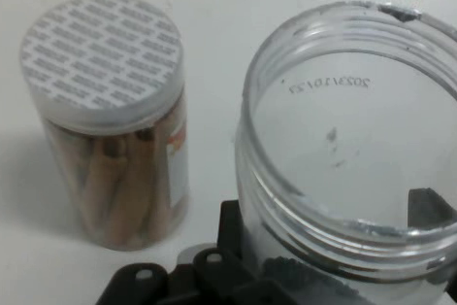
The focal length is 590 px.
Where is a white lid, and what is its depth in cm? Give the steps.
Location: (102, 55)
Opposite edges: (21, 64), (181, 64)
Size in pixels = 181 - 21 = 160 px
Physical size ≈ 6.1 cm
Depth = focal length · physical size / size in pixels = 590 · 6.1 / 160 = 22.5 cm
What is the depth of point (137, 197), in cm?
27.5
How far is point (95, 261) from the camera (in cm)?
31.0
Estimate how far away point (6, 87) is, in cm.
37.4
